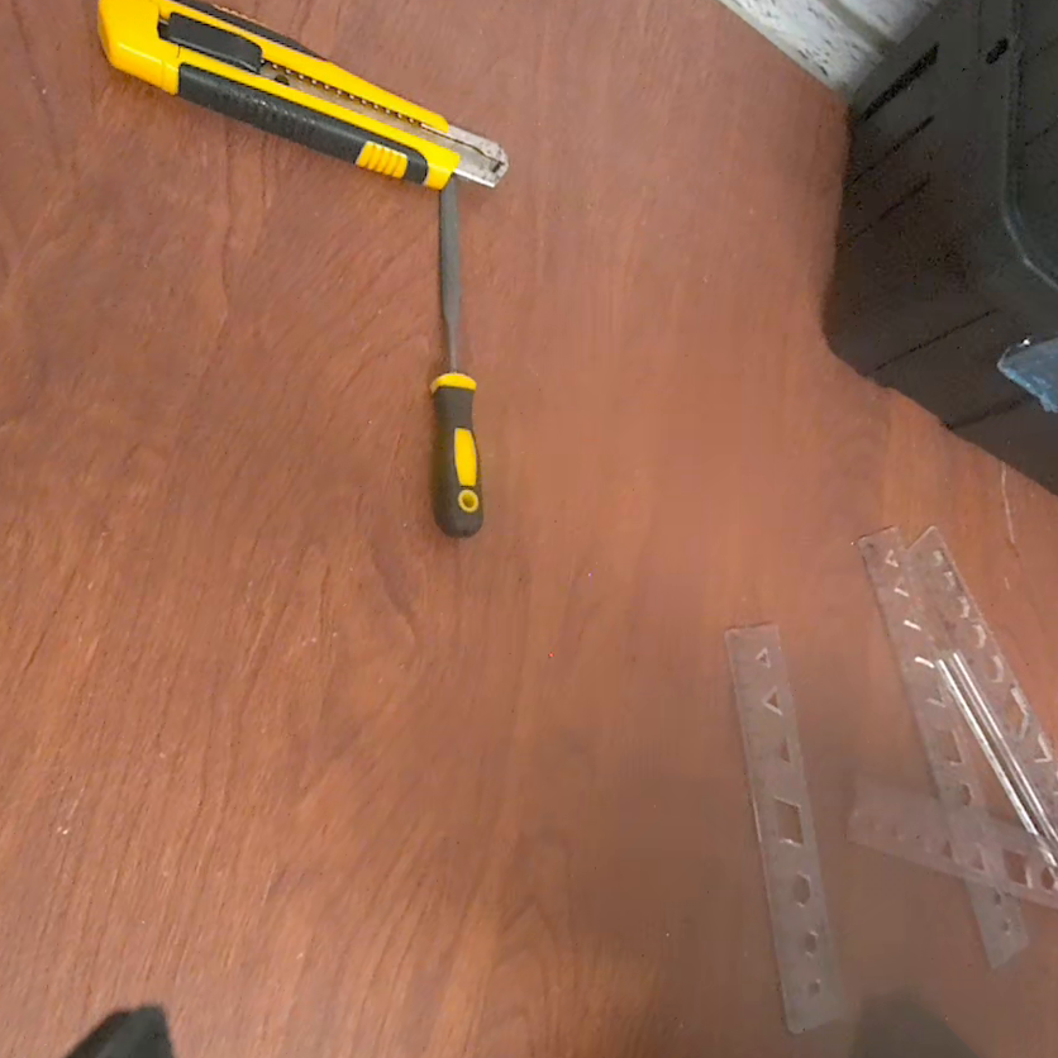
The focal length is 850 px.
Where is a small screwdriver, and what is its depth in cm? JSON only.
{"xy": [458, 448], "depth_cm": 32.9}
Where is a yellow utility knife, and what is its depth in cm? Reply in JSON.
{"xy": [180, 42], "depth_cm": 31.0}
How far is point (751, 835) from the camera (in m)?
0.368
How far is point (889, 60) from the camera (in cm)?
49.7
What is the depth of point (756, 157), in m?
0.467
